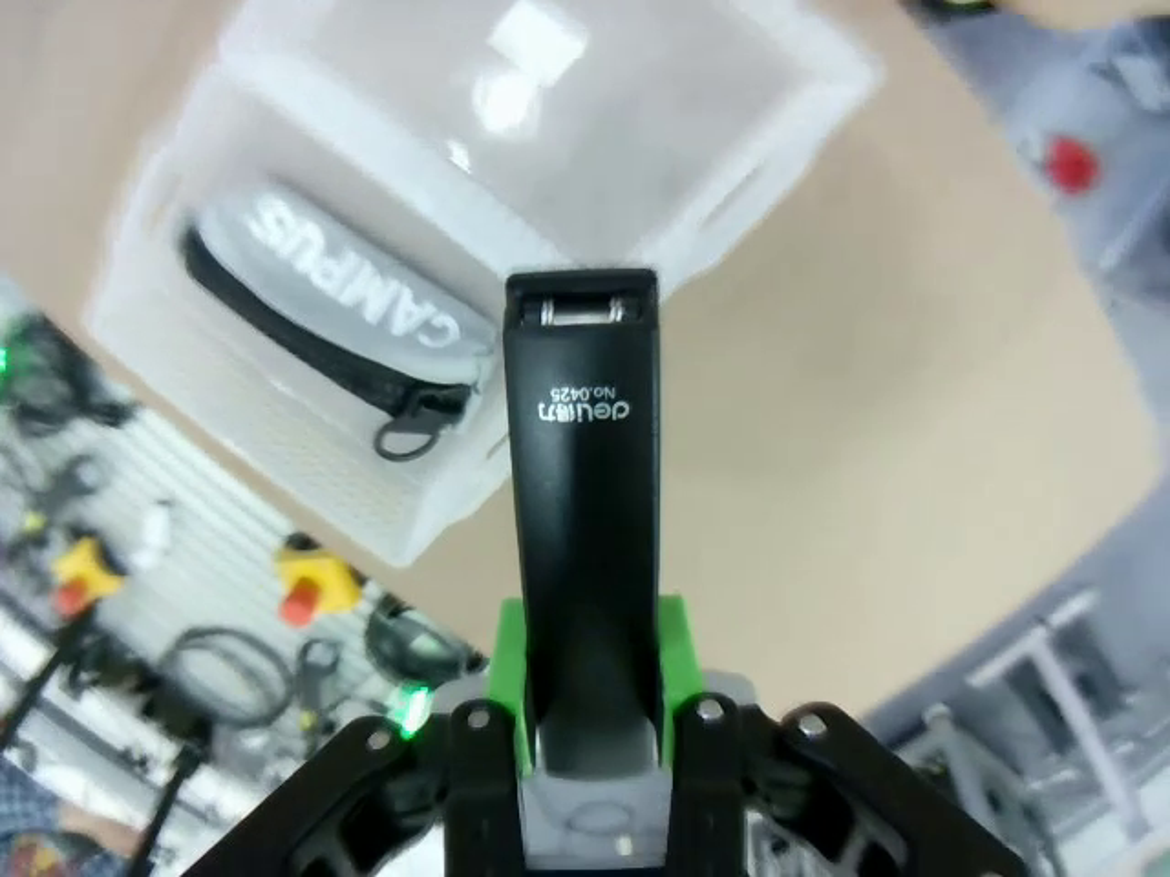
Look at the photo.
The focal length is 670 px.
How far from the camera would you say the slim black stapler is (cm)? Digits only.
11.6
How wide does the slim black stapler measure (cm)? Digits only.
2.6
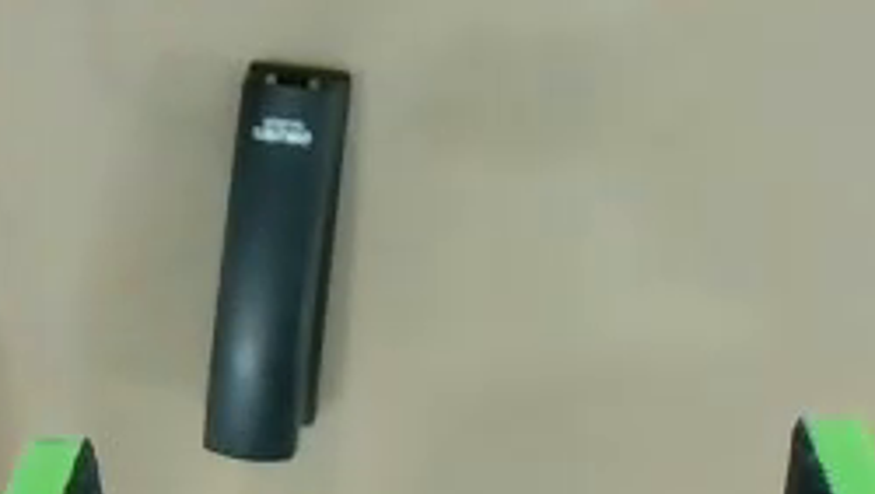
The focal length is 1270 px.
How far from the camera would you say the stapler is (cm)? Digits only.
36.1
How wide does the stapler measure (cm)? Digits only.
3.1
